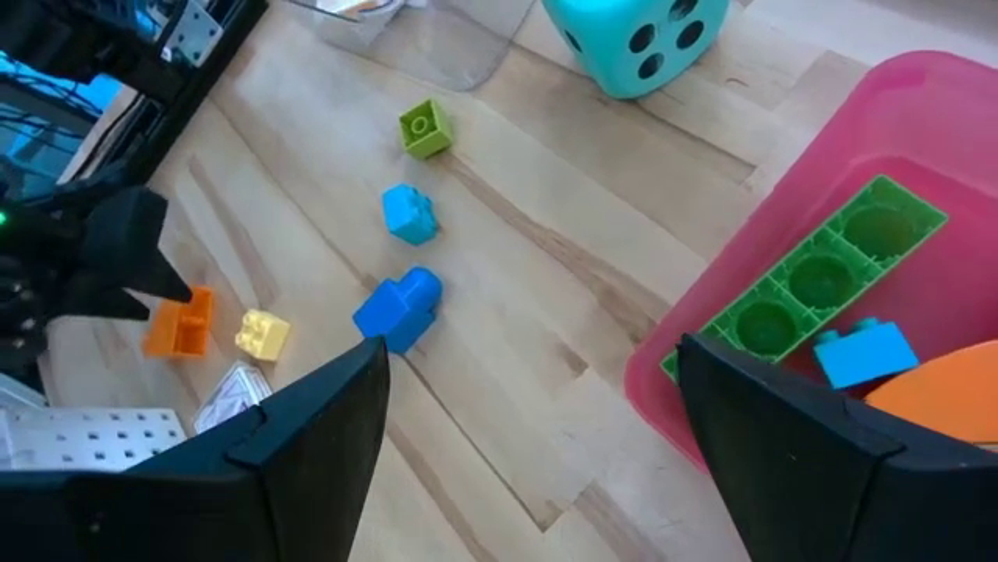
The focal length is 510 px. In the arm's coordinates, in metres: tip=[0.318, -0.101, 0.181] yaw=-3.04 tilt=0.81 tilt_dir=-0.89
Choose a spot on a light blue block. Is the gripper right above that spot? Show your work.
Light blue block: at (864, 356)
Where the gripper would land: (694, 405)
Gap right in the image: about 0.074 m
Gap up in the image: about 0.017 m
Image right, in the arm's axes = (cos(yaw), sin(yaw)) = (cos(-3.04), sin(-3.04)) = (-0.995, -0.101)
Image up, in the arm's axes = (-sin(yaw), cos(yaw)) = (0.101, -0.995)
Move = gap right * image right + gap up * image up = 0.074 * (-0.995, -0.101) + 0.017 * (0.101, -0.995) = (-0.072, -0.024) m
Target = tip + move = (0.318, -0.101) + (-0.072, -0.024) = (0.246, -0.125) m
Distance to move = sqrt((-0.072)^2 + (-0.024)^2) = 0.076 m
Lined up (within 0.02 m)? 0.076 >= 0.02, so no
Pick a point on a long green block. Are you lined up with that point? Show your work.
Long green block: at (884, 224)
Where the gripper would land: (694, 405)
Gap right in the image: about 0.092 m
Gap up in the image: about 0.074 m
Image right, in the arm's axes = (cos(yaw), sin(yaw)) = (cos(-3.04), sin(-3.04)) = (-0.995, -0.101)
Image up, in the arm's axes = (-sin(yaw), cos(yaw)) = (0.101, -0.995)
Move = gap right * image right + gap up * image up = 0.092 * (-0.995, -0.101) + 0.074 * (0.101, -0.995) = (-0.084, -0.083) m
Target = tip + move = (0.318, -0.101) + (-0.084, -0.083) = (0.234, -0.184) m
Distance to move = sqrt((-0.084)^2 + (-0.083)^2) = 0.118 m
Lined up (within 0.02 m)? 0.118 >= 0.02, so no
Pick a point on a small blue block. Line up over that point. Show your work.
Small blue block: at (396, 314)
Where the gripper would land: (694, 405)
Gap right in the image: about -0.170 m
Gap up in the image: about 0.059 m
Image right, in the arm's axes = (cos(yaw), sin(yaw)) = (cos(-3.04), sin(-3.04)) = (-0.995, -0.101)
Image up, in the arm's axes = (-sin(yaw), cos(yaw)) = (0.101, -0.995)
Move = gap right * image right + gap up * image up = -0.170 * (-0.995, -0.101) + 0.059 * (0.101, -0.995) = (0.175, -0.042) m
Target = tip + move = (0.318, -0.101) + (0.175, -0.042) = (0.493, -0.143) m
Distance to move = sqrt(0.175^2 + (-0.042)^2) = 0.180 m
Lined up already (within 0.02 m)? 0.180 >= 0.02, so no
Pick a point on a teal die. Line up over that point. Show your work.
Teal die: at (640, 39)
Where the gripper would land: (694, 405)
Gap right in the image: about 0.001 m
Gap up in the image: about 0.188 m
Image right, in the arm's axes = (cos(yaw), sin(yaw)) = (cos(-3.04), sin(-3.04)) = (-0.995, -0.101)
Image up, in the arm's axes = (-sin(yaw), cos(yaw)) = (0.101, -0.995)
Move = gap right * image right + gap up * image up = 0.001 * (-0.995, -0.101) + 0.188 * (0.101, -0.995) = (0.018, -0.187) m
Target = tip + move = (0.318, -0.101) + (0.018, -0.187) = (0.336, -0.288) m
Distance to move = sqrt(0.018^2 + (-0.187)^2) = 0.188 m
Lined up already (within 0.02 m)? 0.188 >= 0.02, so no
